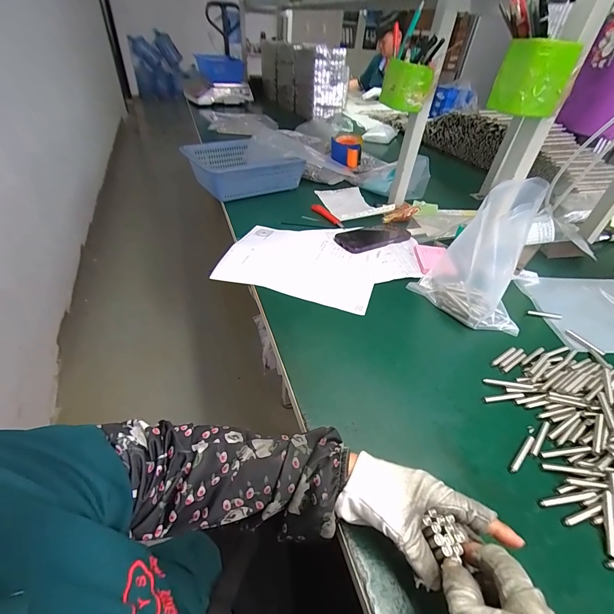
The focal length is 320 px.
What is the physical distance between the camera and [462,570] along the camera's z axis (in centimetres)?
23.8

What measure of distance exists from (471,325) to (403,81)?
0.532m

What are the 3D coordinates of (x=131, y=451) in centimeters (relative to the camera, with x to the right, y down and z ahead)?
(-14.2, 11.7, 26.2)

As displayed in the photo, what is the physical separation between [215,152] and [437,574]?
1.015 metres

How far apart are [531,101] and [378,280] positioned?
13.24 inches

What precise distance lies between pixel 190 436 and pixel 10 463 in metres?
0.136

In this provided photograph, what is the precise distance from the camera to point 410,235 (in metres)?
0.757

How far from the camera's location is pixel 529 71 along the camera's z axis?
0.434 meters

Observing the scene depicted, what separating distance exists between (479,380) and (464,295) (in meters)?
0.160

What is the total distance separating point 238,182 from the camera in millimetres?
835

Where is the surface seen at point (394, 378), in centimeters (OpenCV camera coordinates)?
(12.3, 10.0, 45.4)

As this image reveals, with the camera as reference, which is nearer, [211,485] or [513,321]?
[211,485]

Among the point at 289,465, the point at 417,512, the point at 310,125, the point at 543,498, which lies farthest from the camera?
the point at 310,125

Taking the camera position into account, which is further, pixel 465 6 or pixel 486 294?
pixel 465 6

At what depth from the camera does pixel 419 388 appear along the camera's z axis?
1.438ft

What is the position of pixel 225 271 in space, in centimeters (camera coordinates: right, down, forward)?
(-15.6, -6.7, 61.3)

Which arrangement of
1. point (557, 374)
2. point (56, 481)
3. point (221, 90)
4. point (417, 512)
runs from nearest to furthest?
point (56, 481) < point (417, 512) < point (557, 374) < point (221, 90)

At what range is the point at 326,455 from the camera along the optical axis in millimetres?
294

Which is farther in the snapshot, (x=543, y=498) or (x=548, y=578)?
(x=543, y=498)

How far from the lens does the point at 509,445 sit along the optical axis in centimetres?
38.2

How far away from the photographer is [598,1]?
0.415 m

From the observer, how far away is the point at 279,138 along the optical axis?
996 mm

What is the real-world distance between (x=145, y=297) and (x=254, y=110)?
4.647 feet
